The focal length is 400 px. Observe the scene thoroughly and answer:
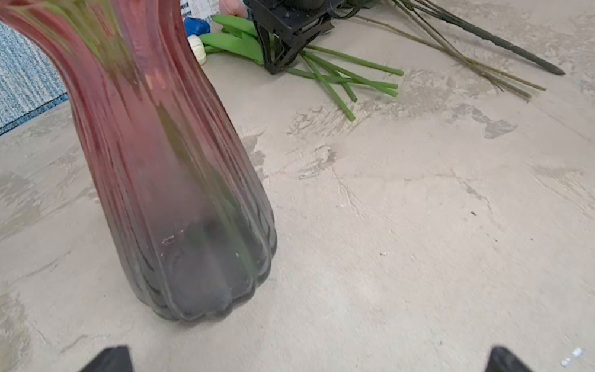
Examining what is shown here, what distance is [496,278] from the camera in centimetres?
26.5

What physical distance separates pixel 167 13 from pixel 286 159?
0.217 metres

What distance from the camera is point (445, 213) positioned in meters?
0.305

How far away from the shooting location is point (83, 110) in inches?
7.15

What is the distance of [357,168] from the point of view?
35.2cm

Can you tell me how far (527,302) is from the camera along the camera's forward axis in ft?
0.824

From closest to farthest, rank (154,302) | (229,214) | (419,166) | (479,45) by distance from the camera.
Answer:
(229,214), (154,302), (419,166), (479,45)

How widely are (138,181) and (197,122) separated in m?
0.040

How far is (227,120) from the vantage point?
228 millimetres

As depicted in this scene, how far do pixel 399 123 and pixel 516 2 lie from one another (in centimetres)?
29.8

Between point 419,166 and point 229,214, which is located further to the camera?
point 419,166

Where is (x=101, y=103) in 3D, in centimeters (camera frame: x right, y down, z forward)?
(-8.6, -3.5, 17.5)

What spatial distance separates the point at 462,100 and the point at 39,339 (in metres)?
0.400

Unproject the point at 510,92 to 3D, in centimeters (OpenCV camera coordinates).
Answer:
(21.5, -9.0, 39.1)

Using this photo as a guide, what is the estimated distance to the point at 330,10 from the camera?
0.412 metres

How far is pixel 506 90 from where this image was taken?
1.291 ft

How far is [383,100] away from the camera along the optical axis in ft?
1.352

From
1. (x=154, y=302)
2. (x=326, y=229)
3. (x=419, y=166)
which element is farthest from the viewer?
(x=419, y=166)

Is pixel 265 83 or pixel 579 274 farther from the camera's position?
pixel 265 83

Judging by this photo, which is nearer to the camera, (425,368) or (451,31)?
(425,368)

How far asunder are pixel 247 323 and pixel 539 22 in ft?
1.578

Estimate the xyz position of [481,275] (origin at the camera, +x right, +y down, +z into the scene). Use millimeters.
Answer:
(121, 54, 268)

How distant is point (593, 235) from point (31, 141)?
21.35 inches
